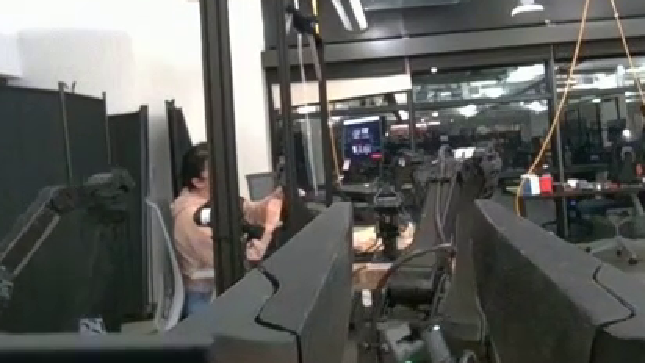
- Along the viewing direction, how far away is point 404,110?
(A) 7.93 metres
(B) 4.79 metres
- B
- What's the distance from my viewpoint to point 637,233?
(A) 1.33 metres
(B) 0.76 metres
(C) 2.30 metres
(D) 4.00 metres
- D
- Which one is farther, camera-wise: point 581,158 or point 440,312?
(A) point 440,312
(B) point 581,158
- B
- Could you estimate how far point 251,44 is from the camera?
(A) 2.55 metres
(B) 1.46 metres
(C) 7.79 metres
(D) 4.46 metres
- D
- Check whether the distance from the camera to point 523,150 exceeds 3 metres.
(A) Yes
(B) No
- A
